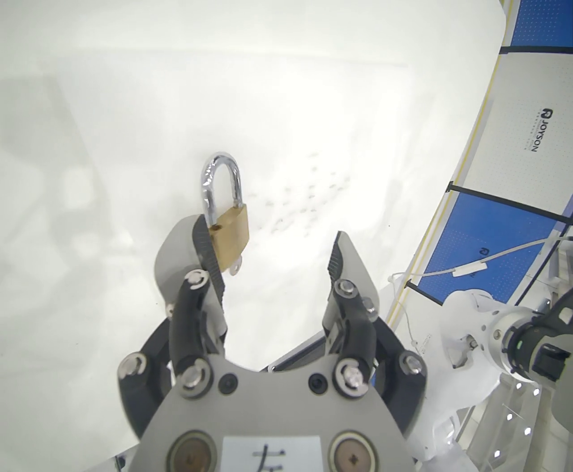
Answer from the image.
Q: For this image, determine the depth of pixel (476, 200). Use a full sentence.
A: The camera depth at pixel (476, 200) is 226.3 centimeters.
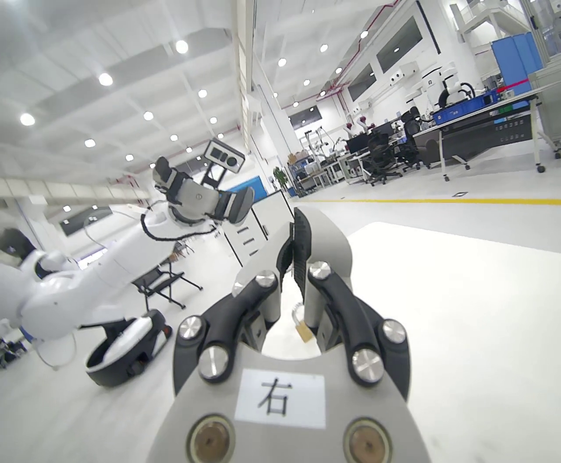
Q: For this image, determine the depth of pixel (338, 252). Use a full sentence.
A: The camera depth at pixel (338, 252) is 9.3 centimeters.
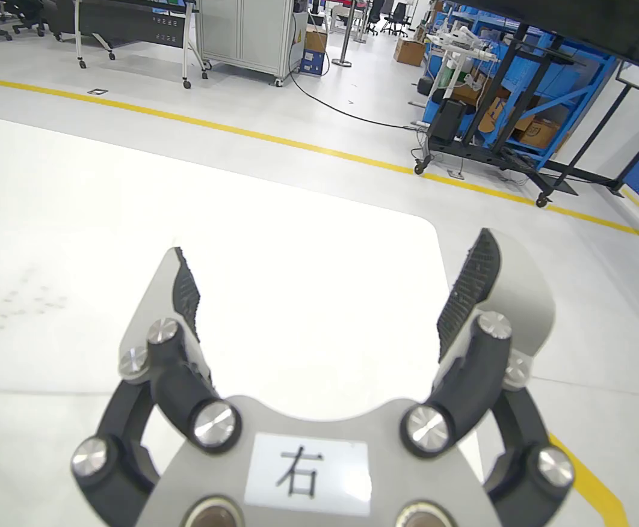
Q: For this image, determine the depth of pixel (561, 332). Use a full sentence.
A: The camera depth at pixel (561, 332) is 132.1 centimeters.
